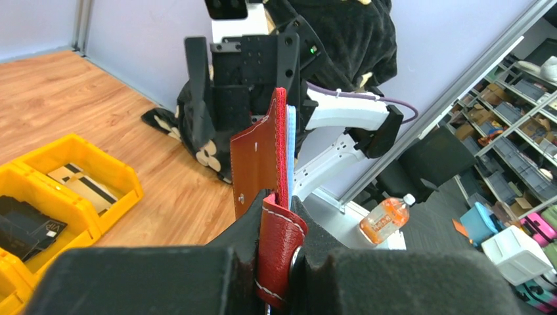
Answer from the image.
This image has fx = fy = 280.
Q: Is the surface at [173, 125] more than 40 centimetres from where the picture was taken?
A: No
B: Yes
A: B
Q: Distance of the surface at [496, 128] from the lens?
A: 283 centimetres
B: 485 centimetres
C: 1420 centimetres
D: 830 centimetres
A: B
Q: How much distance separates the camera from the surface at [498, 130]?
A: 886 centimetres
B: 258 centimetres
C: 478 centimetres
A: C
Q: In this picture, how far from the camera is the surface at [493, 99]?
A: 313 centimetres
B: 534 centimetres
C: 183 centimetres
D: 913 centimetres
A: B
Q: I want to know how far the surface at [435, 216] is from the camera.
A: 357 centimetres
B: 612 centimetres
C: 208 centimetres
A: A
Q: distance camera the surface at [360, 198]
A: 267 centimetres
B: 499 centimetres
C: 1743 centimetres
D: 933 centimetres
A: A
